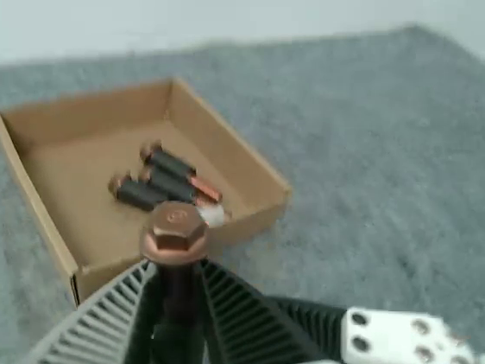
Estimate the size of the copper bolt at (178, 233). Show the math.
Physical span ≈ 1.9 cm
Edges: (142, 233), (207, 233)
Apparent span = 207 − 142 = 65 px
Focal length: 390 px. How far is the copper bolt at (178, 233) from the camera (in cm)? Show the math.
Depth = focal length × physical span / apparent span = 390 × 1.9 / 65 = 11.4 cm
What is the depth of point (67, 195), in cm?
28.5
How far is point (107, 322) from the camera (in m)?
0.092
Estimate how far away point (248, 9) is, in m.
0.478
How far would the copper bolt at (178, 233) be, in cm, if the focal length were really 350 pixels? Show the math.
Depth = focal length × physical span / apparent span = 350 × 1.9 / 65 = 10.2 cm
